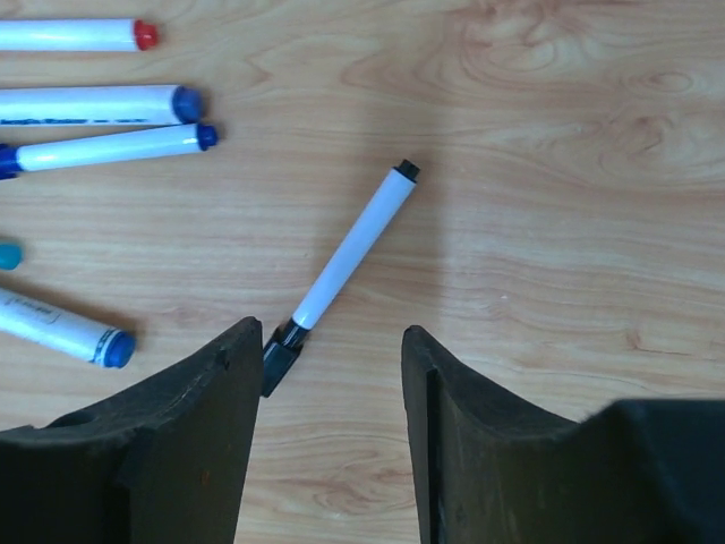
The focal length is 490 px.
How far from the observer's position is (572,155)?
16.9cm

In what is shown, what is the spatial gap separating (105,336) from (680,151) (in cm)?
21.9

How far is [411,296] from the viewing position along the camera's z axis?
18.6cm

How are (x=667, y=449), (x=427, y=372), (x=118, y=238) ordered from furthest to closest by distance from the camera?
(x=118, y=238), (x=427, y=372), (x=667, y=449)

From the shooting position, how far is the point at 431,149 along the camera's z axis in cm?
17.1

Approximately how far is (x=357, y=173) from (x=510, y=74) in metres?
0.061

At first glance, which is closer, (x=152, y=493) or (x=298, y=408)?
(x=152, y=493)

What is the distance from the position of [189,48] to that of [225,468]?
139 mm

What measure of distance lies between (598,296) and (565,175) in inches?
1.88

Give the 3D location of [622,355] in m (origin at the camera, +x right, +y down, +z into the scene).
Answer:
(0.100, 0.032, 0.189)

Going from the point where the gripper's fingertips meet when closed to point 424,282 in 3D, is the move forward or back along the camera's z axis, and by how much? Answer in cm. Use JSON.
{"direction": "forward", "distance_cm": 3.6}

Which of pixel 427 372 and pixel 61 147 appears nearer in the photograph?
pixel 427 372

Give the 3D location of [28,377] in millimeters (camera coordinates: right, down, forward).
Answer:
(-144, 46, 205)

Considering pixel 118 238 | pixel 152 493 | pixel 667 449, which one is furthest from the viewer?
pixel 118 238

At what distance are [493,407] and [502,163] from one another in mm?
113

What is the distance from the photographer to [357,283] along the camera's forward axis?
0.186 meters

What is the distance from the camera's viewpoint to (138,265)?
0.188 meters

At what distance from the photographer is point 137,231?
18.4cm

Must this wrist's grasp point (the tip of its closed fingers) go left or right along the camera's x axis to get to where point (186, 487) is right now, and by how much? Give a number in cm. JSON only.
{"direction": "left", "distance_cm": 1.7}

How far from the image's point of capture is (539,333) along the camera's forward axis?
188 mm

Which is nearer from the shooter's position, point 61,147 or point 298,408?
point 61,147

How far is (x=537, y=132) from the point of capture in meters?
0.168

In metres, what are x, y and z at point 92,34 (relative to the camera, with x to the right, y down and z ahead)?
(-0.090, -0.079, 0.157)

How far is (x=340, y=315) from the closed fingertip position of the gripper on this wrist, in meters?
0.041

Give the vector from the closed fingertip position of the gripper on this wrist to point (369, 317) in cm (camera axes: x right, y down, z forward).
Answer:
(1.3, 0.1, 4.0)

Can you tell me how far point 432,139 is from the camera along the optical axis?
0.558 ft

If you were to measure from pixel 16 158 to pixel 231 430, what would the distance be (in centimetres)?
13.7
